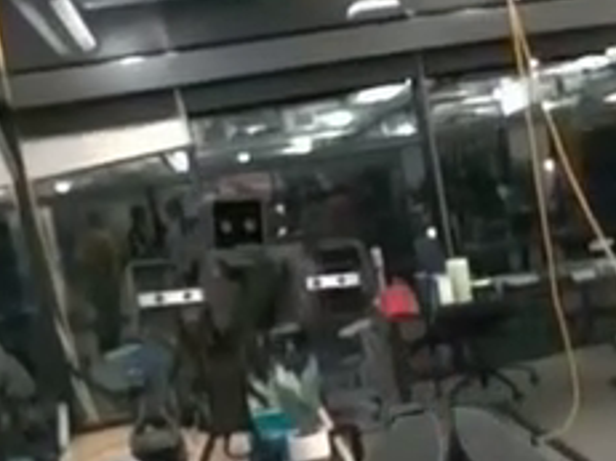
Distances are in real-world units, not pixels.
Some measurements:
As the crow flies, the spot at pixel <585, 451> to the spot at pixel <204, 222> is 4.0 metres.
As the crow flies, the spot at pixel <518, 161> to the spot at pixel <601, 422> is 1.6 metres.
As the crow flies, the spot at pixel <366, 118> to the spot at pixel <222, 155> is 0.8 metres.
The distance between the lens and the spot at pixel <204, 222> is 0.7 metres.
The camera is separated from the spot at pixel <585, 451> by 4.2 metres.
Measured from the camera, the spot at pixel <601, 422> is 4.6 metres away.
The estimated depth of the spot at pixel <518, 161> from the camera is 5.0 metres.
